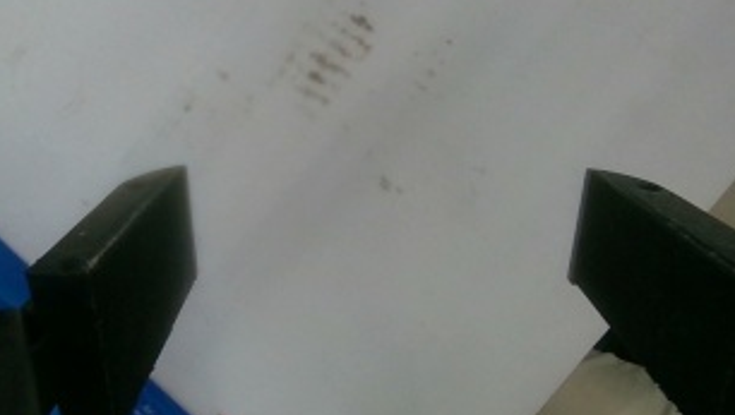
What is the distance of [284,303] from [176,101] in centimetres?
14.9

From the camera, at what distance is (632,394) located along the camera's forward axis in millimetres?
463

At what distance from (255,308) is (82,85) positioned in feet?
0.616

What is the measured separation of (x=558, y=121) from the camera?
0.326 meters

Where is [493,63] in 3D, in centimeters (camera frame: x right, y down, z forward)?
(7.8, -9.0, 32.5)

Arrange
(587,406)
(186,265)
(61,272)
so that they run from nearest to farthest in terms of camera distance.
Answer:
(61,272), (186,265), (587,406)

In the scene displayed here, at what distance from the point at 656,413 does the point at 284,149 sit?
382 millimetres

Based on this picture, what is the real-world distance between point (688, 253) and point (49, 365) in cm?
9.0

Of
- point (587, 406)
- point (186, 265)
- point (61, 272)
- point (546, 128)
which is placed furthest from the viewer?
point (587, 406)

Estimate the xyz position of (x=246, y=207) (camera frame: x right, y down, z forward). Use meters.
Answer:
(-0.079, 0.000, 0.332)

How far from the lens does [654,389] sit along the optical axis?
46.6cm

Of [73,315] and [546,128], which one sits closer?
[73,315]

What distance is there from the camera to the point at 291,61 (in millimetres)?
328

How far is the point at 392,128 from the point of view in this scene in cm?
32.8

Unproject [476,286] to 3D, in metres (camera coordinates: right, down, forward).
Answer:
(0.067, 0.049, 0.332)

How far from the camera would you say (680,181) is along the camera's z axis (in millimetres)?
326

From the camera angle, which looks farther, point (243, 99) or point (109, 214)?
point (243, 99)

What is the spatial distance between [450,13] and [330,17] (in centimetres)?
7.6

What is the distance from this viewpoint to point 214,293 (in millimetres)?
335

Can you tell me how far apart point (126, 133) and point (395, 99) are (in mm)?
178

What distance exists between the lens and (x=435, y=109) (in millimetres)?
327

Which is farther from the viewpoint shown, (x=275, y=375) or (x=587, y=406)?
(x=587, y=406)

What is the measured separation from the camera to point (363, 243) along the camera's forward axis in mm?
332
